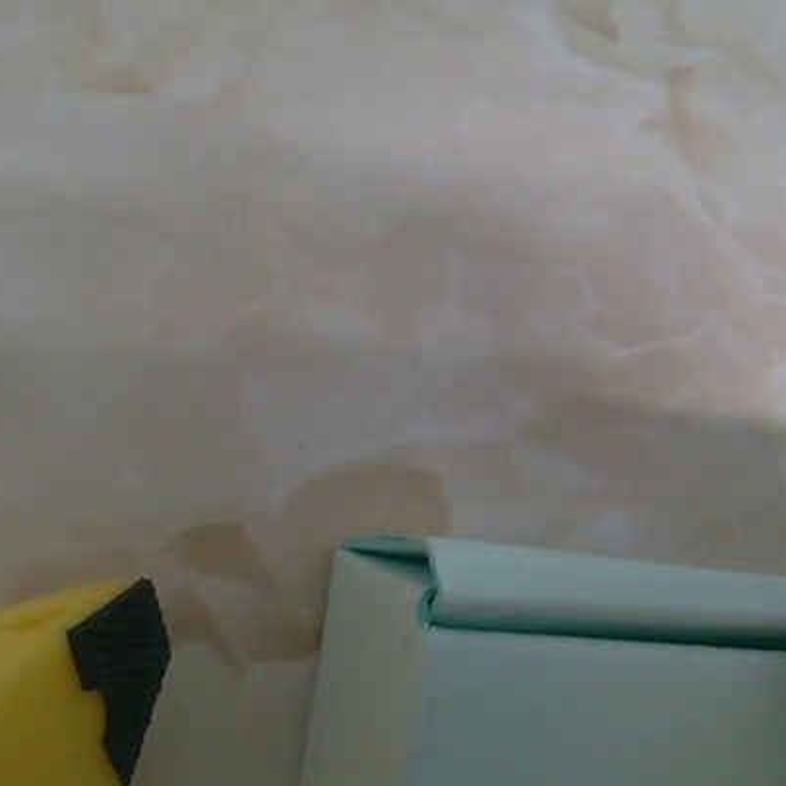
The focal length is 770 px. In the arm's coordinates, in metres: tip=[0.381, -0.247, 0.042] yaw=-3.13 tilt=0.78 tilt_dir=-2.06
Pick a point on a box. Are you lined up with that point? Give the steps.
Box: at (593, 692)
Spot straight below the gripper: (508, 625)
Error right in the image ≈ 0.004 m
Error up in the image ≈ -0.006 m
Image right, in the arm's axes = (cos(yaw), sin(yaw)) = (cos(-3.13), sin(-3.13)) = (-1.000, -0.012)
Image up, in the arm's axes = (-sin(yaw), cos(yaw)) = (0.012, -1.000)
Move = error right × image right + error up × image up = 0.004 × (-1.000, -0.012) + (-0.006) × (0.012, -1.000) = (-0.004, 0.006) m
New position = tip + move = (0.381, -0.247) + (-0.004, 0.006) = (0.377, -0.241) m
Distance to move = √((-0.004)² + 0.006²) = 0.007 m
Lined up (within 0.02 m)? 0.007 < 0.02, so yes
